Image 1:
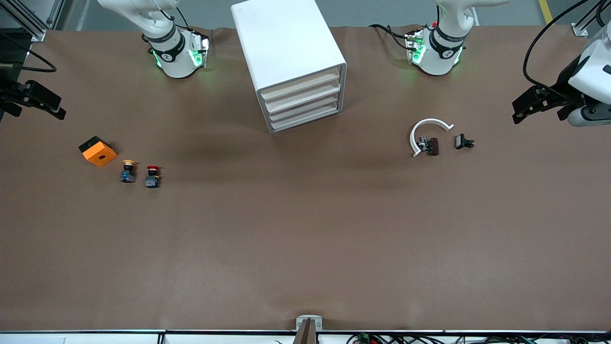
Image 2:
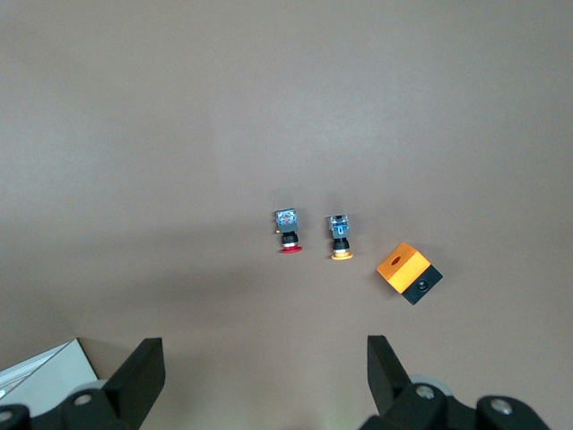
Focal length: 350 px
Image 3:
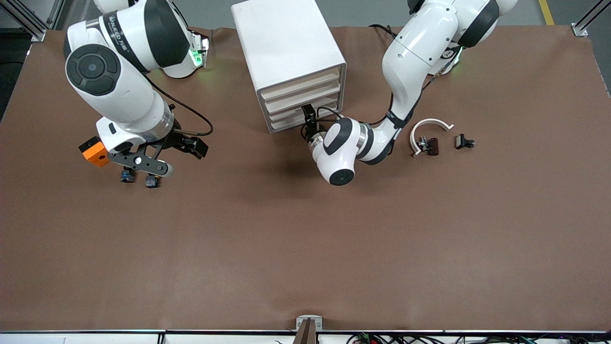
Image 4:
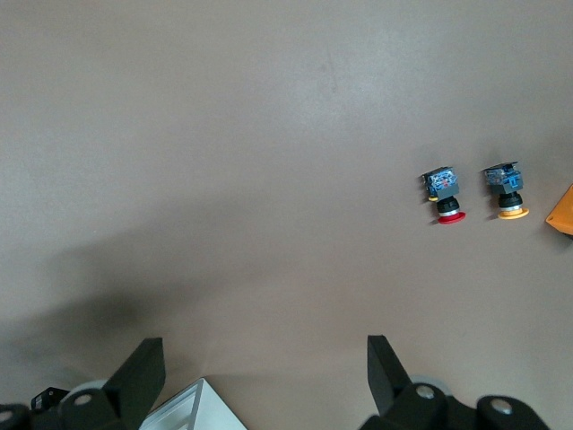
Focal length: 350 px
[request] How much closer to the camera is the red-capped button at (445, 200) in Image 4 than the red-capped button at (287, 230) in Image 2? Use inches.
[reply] 4.8 inches.
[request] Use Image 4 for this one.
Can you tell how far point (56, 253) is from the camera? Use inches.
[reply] 18.9 inches.
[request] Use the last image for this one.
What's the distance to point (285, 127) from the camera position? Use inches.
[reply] 18.6 inches.
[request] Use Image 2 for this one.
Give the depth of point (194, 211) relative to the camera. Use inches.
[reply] 24.9 inches.
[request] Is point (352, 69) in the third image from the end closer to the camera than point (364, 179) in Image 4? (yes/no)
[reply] No.
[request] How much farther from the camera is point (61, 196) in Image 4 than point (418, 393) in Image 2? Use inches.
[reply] 14.2 inches.
